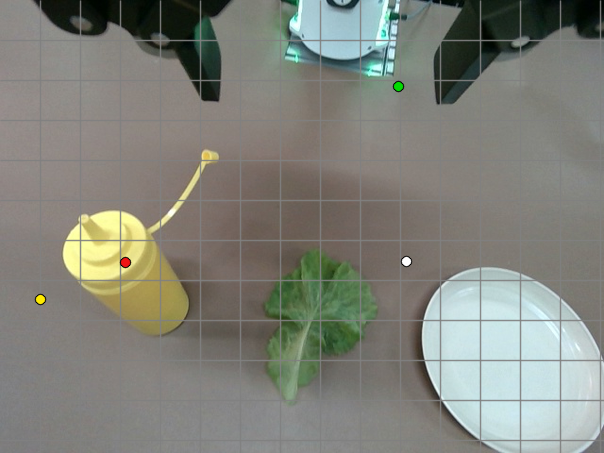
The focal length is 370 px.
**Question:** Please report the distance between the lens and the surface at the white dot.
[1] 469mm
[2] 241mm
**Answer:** [1]

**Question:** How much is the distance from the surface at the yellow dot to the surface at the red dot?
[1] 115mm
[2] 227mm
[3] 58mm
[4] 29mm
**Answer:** [2]

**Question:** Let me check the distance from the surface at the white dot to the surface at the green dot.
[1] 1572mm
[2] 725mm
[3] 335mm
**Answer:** [3]

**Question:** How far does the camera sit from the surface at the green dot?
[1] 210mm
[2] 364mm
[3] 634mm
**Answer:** [3]

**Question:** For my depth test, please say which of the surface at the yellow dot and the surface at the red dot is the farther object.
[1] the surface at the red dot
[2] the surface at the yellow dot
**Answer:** [2]

